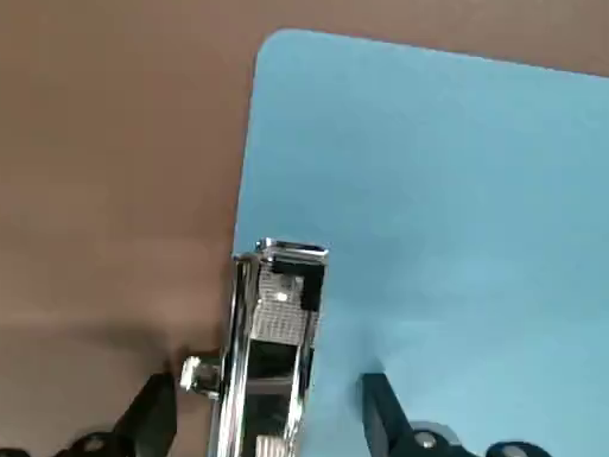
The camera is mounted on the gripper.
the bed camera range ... not in frame
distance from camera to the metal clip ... 13.8 centimeters
